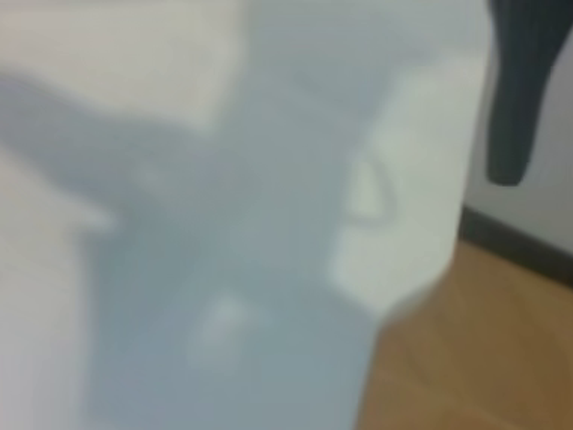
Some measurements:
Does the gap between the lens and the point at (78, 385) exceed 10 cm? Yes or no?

yes

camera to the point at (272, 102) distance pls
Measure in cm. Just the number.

40.1

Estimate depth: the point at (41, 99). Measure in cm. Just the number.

36.1

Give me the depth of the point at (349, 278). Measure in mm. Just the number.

350

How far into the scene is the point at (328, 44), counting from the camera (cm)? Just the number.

44.0

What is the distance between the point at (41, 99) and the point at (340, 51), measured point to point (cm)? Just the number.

14.7

